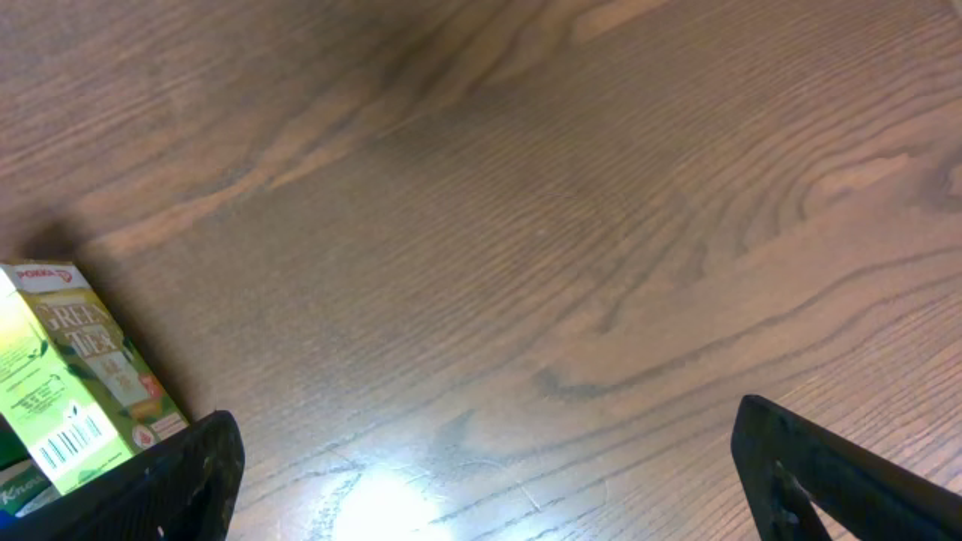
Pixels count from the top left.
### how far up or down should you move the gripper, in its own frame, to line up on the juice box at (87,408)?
down 89 mm

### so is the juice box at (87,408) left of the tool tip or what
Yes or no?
yes

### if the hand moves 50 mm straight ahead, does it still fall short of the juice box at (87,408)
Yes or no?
yes

